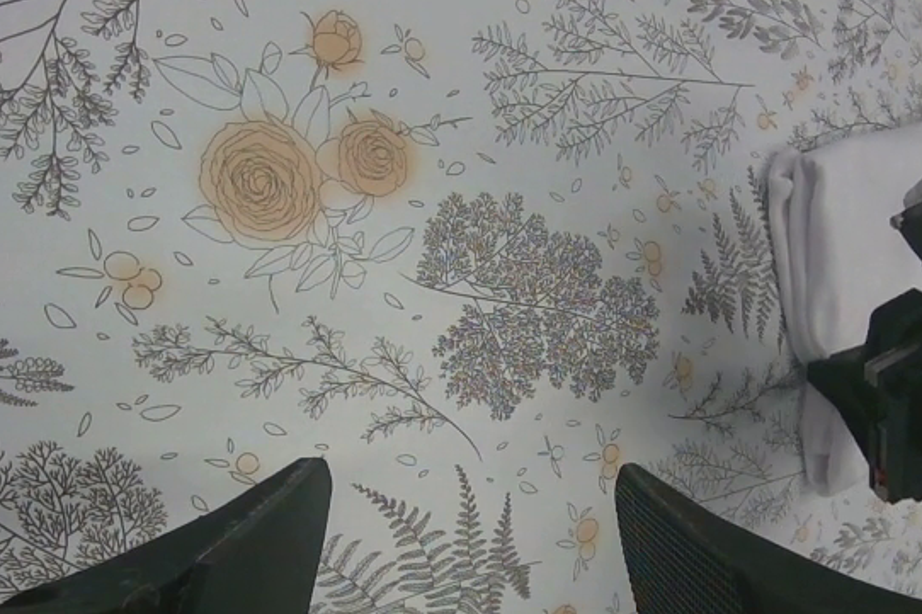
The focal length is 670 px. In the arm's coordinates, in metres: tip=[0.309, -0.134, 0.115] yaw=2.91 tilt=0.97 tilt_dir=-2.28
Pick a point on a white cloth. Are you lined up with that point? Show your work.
White cloth: at (836, 194)
Going straight down, the gripper lands at: (312, 434)
Offset right in the picture ≈ 0.307 m
Offset up in the picture ≈ 0.121 m
Picture right, in the arm's axes = (cos(yaw), sin(yaw)) = (cos(2.91), sin(2.91)) = (-0.973, 0.230)
Picture up, in the arm's axes = (-sin(yaw), cos(yaw)) = (-0.230, -0.973)
Move = offset right × picture right + offset up × picture up = 0.307 × (-0.973, 0.230) + 0.121 × (-0.230, -0.973) = (-0.327, -0.047) m
New position = tip + move = (0.309, -0.134) + (-0.327, -0.047) = (-0.018, -0.181) m
Distance to move = √((-0.327)² + (-0.047)²) = 0.330 m
Lined up (within 0.02 m)? 0.330 ≥ 0.02, so no
